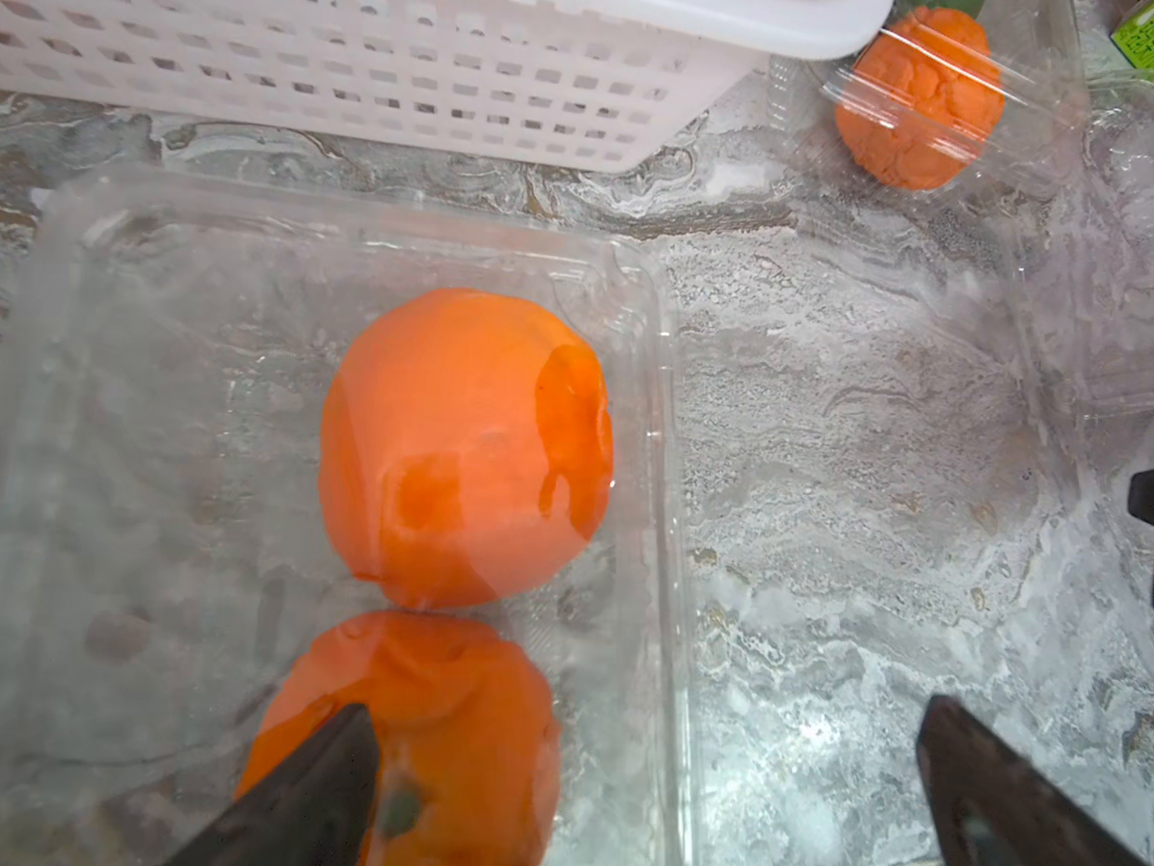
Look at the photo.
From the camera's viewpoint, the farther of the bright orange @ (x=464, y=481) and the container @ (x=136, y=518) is the container.
